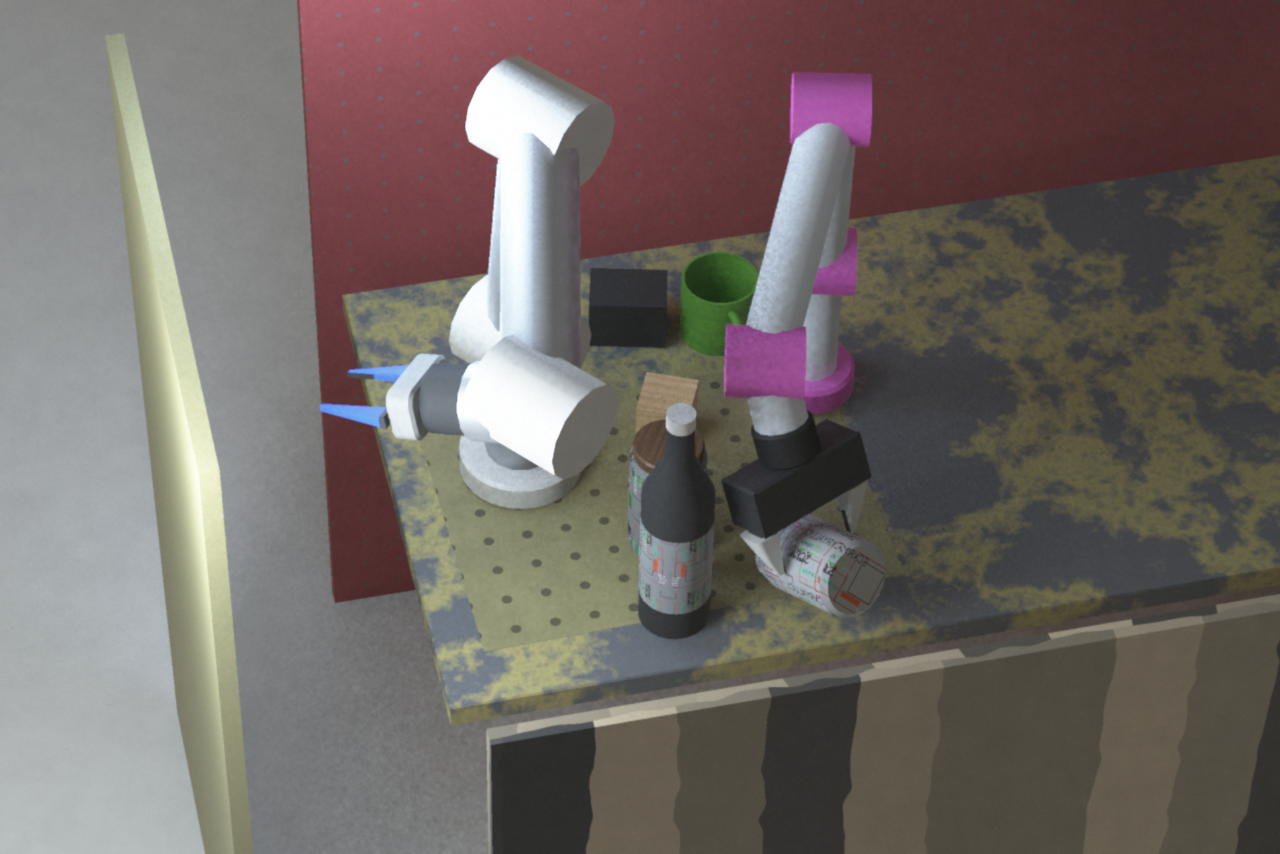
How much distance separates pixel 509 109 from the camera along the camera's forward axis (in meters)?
3.834

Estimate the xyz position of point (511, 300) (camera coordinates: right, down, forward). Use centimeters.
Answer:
(-12.5, -12.3, 372.9)

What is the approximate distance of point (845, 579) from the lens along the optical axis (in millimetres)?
3951

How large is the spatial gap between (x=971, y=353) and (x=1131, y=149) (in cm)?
52.2

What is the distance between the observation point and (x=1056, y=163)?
4710 mm

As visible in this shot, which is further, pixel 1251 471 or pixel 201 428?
pixel 1251 471

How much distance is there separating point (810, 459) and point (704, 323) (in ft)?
1.336

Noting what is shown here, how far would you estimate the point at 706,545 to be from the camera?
3.944 metres

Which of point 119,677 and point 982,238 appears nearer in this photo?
point 982,238

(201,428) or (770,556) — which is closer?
(201,428)

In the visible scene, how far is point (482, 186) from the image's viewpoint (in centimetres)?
451.5

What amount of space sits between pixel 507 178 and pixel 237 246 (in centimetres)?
168.6

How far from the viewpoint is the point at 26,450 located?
16.919 feet

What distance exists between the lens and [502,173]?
383.3 cm

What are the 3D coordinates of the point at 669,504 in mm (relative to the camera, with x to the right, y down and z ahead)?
(30, 79, 3889)

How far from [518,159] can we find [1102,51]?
1048mm

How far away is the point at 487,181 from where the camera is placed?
451.1cm

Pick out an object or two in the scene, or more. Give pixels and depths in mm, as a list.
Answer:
- box (628, 307): 4283 mm
- mug (715, 299): 4373 mm
